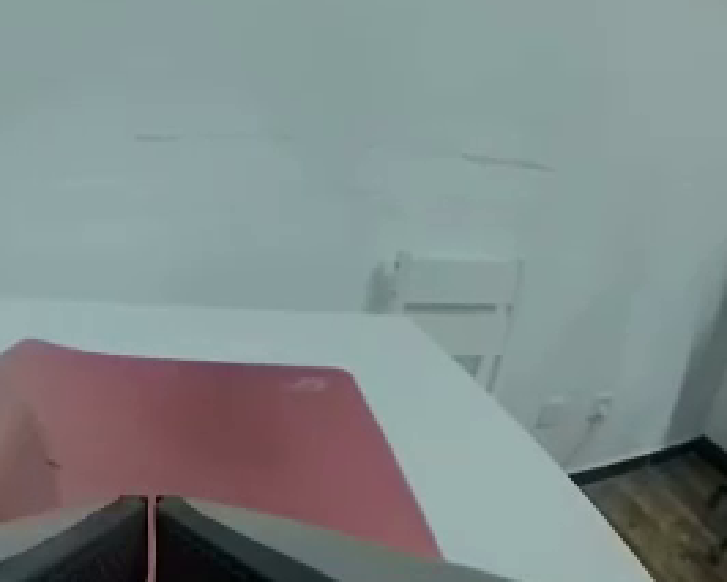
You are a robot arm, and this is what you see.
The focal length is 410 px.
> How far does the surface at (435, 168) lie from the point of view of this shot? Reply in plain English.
Relative to the camera, the surface at (435, 168) sits at a depth of 96.2 cm.
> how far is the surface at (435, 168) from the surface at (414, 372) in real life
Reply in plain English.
A straight line from the surface at (414, 372) to the surface at (435, 168) would be 53.1 cm long.
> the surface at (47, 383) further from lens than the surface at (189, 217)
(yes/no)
no
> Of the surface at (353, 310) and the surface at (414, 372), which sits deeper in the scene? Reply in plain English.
Given the surface at (353, 310) and the surface at (414, 372), the farther one from the lens is the surface at (353, 310).
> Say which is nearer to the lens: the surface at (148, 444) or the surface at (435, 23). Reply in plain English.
Between the surface at (148, 444) and the surface at (435, 23), the one closer to the camera is the surface at (148, 444).
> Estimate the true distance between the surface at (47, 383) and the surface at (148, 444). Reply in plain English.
The surface at (148, 444) lies at a distance from the surface at (47, 383) of about 16.0 cm.
